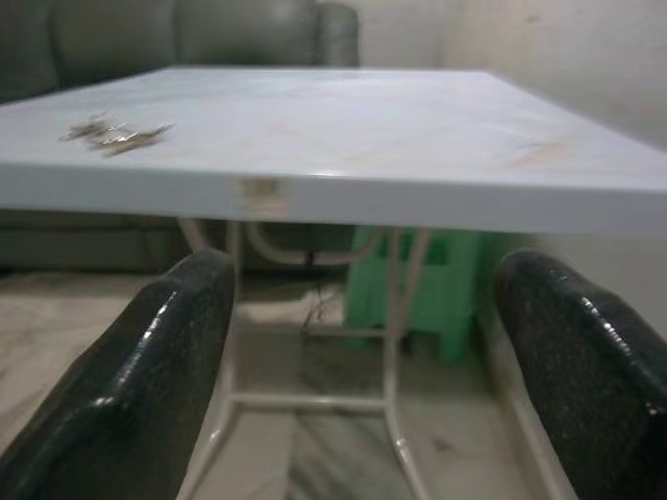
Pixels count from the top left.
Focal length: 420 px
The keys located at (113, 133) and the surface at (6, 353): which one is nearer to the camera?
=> keys located at (113, 133)
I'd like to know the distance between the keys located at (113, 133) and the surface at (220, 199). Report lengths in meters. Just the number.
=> 0.187
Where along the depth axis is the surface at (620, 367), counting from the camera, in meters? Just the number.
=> 0.062
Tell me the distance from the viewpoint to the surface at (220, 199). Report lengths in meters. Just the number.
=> 0.341
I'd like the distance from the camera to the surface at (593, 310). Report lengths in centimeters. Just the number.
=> 7.0
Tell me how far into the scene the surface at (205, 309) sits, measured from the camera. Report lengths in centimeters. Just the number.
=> 8.0
